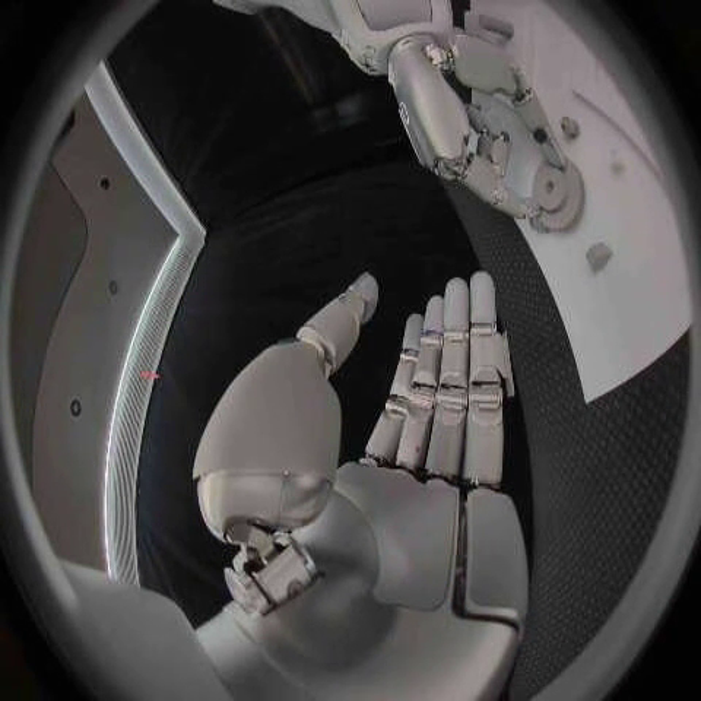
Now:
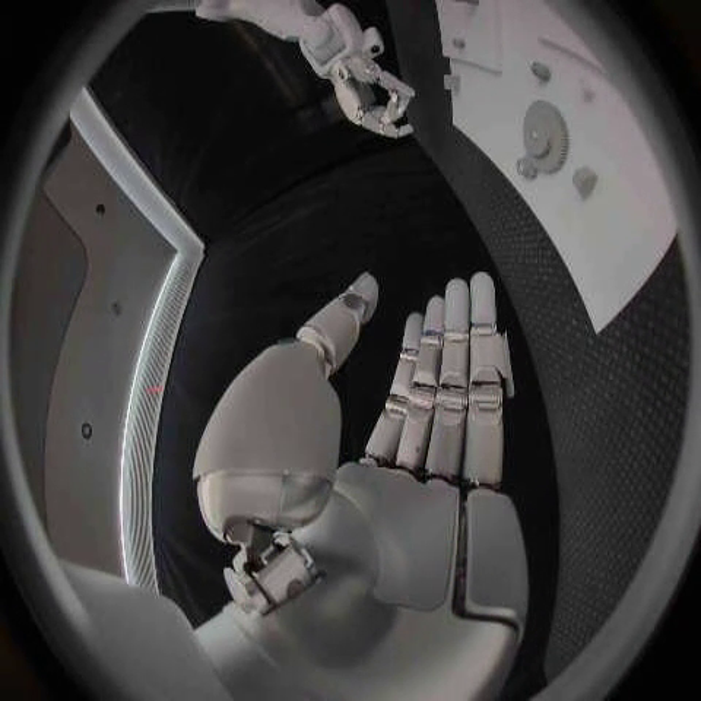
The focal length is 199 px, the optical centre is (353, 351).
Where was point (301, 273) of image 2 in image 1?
[300, 276]
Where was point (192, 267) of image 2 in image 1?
[191, 254]
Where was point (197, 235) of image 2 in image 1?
[200, 222]
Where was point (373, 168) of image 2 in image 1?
[380, 177]
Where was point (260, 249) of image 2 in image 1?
[261, 244]
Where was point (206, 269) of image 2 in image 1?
[206, 258]
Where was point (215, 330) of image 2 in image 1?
[210, 321]
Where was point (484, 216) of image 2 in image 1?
[487, 251]
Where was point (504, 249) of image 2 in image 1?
[504, 288]
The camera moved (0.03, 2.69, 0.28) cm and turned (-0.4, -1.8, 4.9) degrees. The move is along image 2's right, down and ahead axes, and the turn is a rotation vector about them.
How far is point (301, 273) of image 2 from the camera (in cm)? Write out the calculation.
In image 1: (300, 276)
Lens distortion: too large to triangulate
Estimated depth: about 98.2 cm
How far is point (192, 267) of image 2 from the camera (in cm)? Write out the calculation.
In image 1: (191, 254)
Lens distortion: too large to triangulate
Estimated depth: about 163.7 cm
